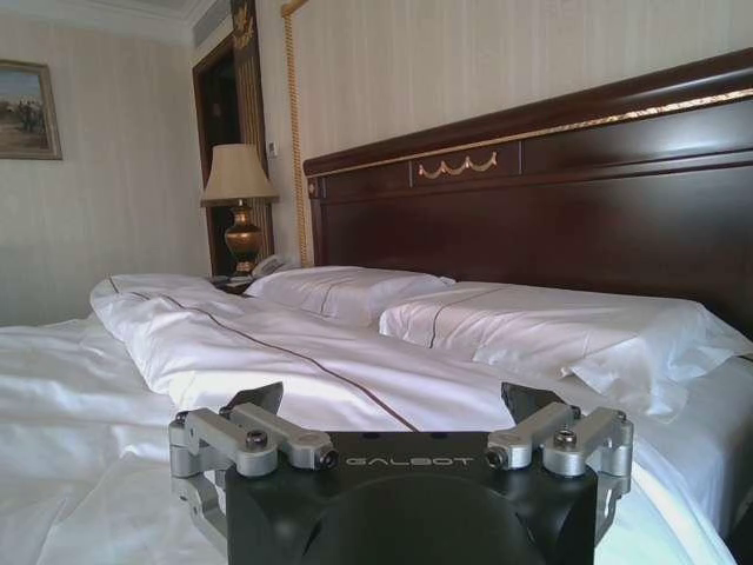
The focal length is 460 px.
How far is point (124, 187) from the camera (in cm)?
336.6
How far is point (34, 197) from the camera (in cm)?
304.7
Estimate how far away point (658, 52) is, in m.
1.090
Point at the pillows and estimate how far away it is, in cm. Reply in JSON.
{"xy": [471, 305], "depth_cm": 110.0}
